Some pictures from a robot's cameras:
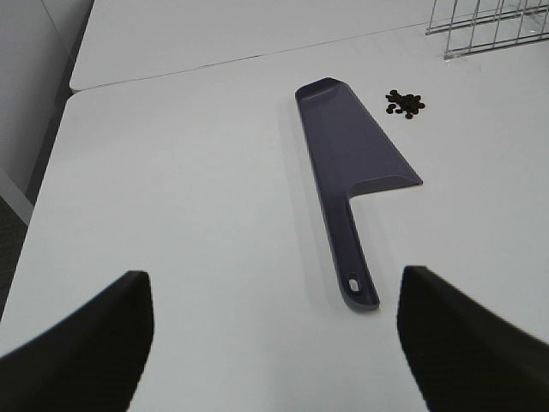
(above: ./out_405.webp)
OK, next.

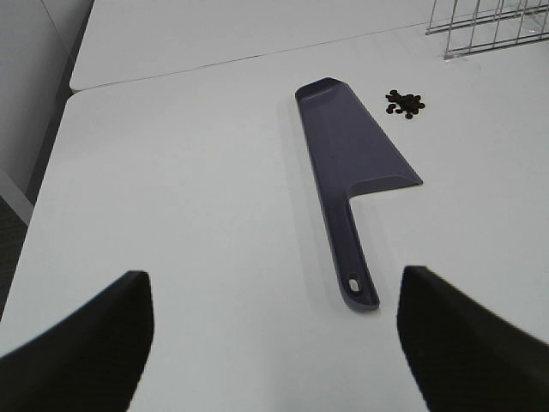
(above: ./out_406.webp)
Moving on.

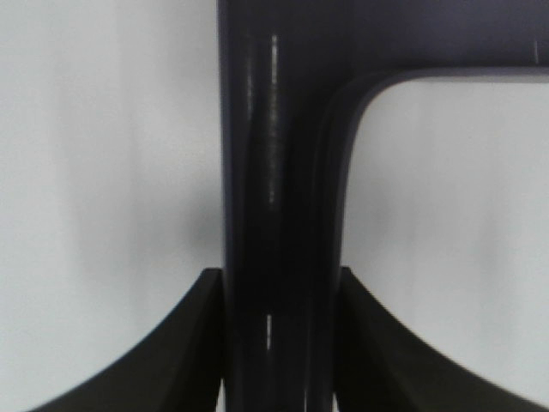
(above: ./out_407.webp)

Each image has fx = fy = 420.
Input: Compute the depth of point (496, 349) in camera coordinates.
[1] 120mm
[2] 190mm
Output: 2
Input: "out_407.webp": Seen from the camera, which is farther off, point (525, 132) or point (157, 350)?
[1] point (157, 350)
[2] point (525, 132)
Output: 2
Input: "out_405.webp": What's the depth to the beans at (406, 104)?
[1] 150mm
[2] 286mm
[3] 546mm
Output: 3
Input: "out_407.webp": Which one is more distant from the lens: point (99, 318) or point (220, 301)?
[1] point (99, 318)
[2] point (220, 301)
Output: 1
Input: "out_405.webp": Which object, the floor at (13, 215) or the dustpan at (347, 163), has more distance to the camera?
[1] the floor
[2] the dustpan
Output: 1
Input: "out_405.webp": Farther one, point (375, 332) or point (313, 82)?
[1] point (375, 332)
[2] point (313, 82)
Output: 2
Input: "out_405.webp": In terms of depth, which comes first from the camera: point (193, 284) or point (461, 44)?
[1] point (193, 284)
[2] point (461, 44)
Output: 1
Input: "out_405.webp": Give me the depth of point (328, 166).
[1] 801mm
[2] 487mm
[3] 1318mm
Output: 2
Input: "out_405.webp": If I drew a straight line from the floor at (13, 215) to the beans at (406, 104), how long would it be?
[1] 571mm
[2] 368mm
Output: 1
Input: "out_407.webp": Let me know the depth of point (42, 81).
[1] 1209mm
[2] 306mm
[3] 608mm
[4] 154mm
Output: 4
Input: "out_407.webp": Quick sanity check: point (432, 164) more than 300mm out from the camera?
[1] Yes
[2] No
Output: 2
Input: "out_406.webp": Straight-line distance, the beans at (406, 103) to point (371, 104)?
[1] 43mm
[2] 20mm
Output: 1
